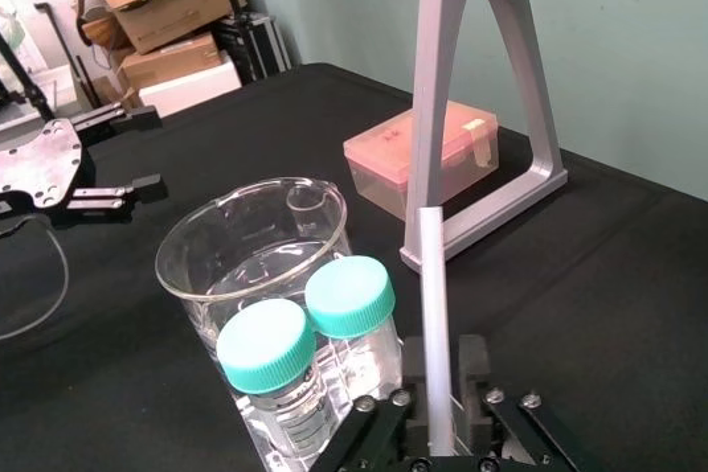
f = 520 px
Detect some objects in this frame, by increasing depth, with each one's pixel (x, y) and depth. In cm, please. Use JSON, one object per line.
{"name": "bottle with teal cap", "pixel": [350, 300], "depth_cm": 19.7}
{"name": "clear glass beaker", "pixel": [246, 246], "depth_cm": 29.4}
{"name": "pink plastic box", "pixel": [379, 157], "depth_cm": 43.4}
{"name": "cardboard box", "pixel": [170, 62], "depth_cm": 169.4}

